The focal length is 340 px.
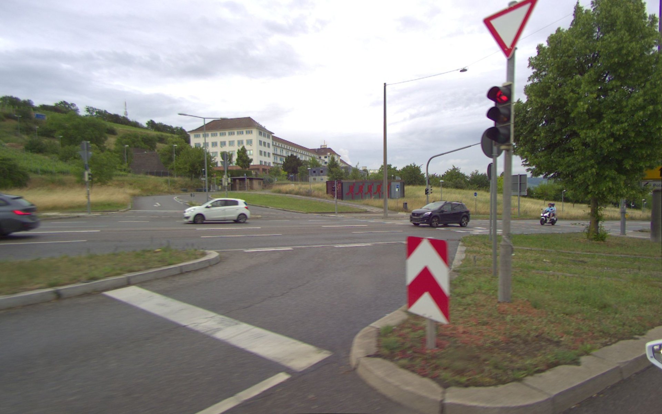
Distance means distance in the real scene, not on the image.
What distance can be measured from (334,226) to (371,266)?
8989 millimetres

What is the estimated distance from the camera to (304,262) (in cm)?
793

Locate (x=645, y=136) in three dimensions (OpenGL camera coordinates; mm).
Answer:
(11017, 2484, -11994)

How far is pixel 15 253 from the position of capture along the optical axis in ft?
26.9

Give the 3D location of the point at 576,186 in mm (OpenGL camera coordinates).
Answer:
(9514, 871, -13295)

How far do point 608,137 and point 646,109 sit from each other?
4.19 ft

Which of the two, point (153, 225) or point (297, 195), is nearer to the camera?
point (153, 225)

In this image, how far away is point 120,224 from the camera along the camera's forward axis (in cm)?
1550

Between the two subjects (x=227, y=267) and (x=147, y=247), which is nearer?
(x=227, y=267)

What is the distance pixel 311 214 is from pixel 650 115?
22.2 metres

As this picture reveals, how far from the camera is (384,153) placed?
31.7 m

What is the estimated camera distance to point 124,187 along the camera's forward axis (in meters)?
46.5

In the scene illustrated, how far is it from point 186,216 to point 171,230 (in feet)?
31.8

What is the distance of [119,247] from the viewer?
9.39m

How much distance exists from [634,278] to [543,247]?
14.4 ft

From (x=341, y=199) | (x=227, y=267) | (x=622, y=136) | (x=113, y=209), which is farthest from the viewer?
(x=341, y=199)

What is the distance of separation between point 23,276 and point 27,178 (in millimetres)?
55925

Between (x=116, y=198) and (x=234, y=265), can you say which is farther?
(x=116, y=198)

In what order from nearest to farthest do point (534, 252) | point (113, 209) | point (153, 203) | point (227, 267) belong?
point (227, 267), point (534, 252), point (113, 209), point (153, 203)

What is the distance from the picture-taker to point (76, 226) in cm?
1448

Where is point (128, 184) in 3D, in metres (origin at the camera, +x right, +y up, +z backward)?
(-33.48, 3.95, -55.54)

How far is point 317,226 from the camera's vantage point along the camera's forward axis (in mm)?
16781

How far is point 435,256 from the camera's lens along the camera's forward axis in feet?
10.1
